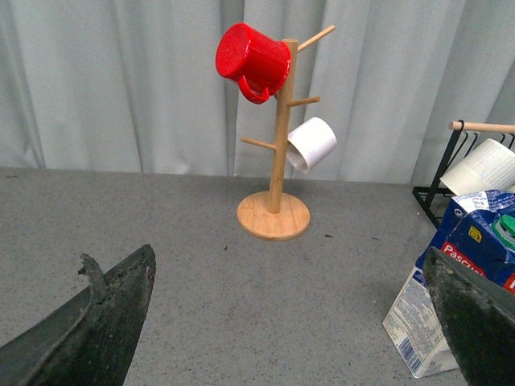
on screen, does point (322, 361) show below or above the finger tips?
In the photo, point (322, 361) is below the finger tips.
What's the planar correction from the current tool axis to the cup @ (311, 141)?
Go 3 inches to the right and 4 inches down.
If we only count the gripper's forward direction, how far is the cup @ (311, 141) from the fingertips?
Around 16 inches to go.
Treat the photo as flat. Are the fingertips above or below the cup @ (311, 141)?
The fingertips appear below the cup @ (311, 141) in the photo.
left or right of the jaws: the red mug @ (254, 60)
left
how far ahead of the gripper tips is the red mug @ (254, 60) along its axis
About 13 inches.
